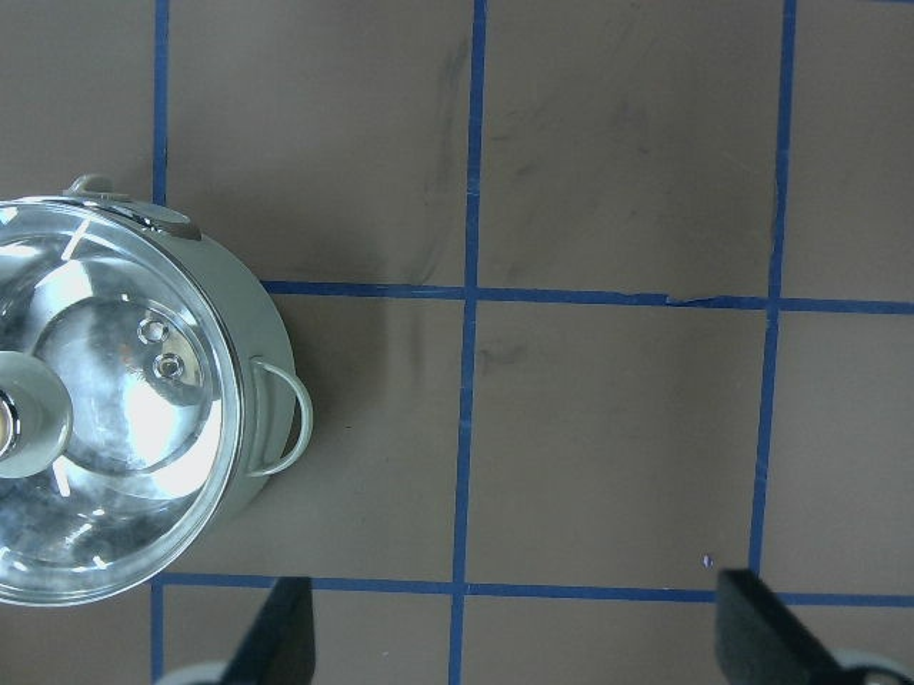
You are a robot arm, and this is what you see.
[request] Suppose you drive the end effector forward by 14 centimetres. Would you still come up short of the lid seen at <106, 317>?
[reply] yes
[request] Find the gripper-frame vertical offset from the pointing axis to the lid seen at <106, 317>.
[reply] up 4.7 centimetres
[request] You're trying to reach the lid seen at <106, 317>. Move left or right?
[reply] left
